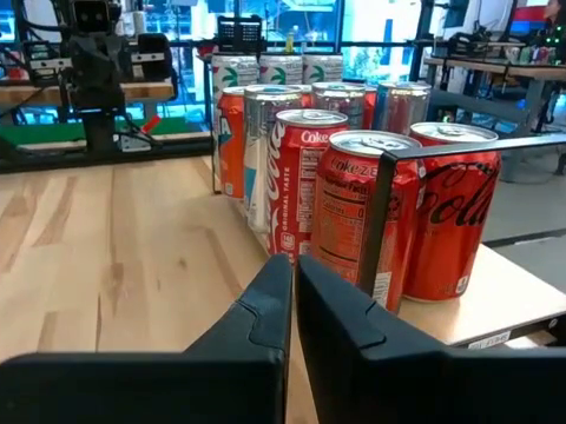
**i need the depth for point 78,25
A rough figure will do. Answer in a sentence.**
The image puts point 78,25 at a depth of 19 inches.

**In this picture, how far from the camera is point 303,302? A rough figure will do. Answer in a sentence.**
From where the picture was taken, point 303,302 is about 4 inches away.

**Next: point 563,194 or point 0,330, which is closer to the camera? Answer in a sentence.**
Depth-wise, of point 563,194 and point 0,330, the nearer is point 0,330.

**If you measured from the camera, would point 285,304 or point 6,181 be closer? Answer in a sentence.**
For point 285,304 versus point 6,181, closer to the camera is point 285,304.

**Where along the depth axis is point 433,185, counting from the camera? A rough figure will do. Answer in a sentence.**
Measured from the camera, point 433,185 is 10 inches away.

**How much is the distance from point 0,330 to point 285,304? A rough figure will do. Answer in a sentence.**
The distance from point 0,330 to point 285,304 is 13 inches.

